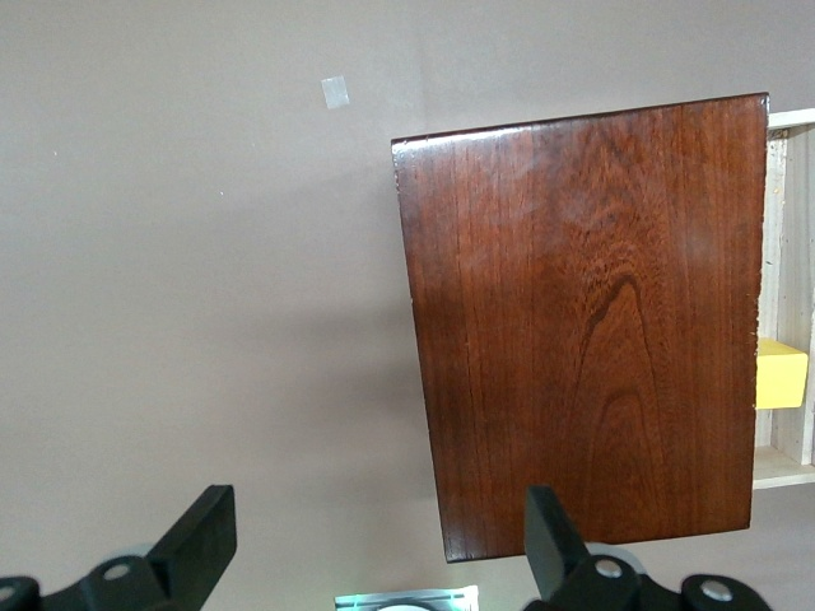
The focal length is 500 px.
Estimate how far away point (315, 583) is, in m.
0.667
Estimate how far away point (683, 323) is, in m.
0.363
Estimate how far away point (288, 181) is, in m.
0.539
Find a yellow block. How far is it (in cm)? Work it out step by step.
Position in the image: (779, 374)
Edges: (781, 408), (783, 343)
Span in the image = sqrt((783 - 781)^2 + (408 - 343)^2) = 65 px
Real span ≈ 5.7 cm
Depth = focal length * real span / span in the image = 500 * 5.7 / 65 = 43.8 cm
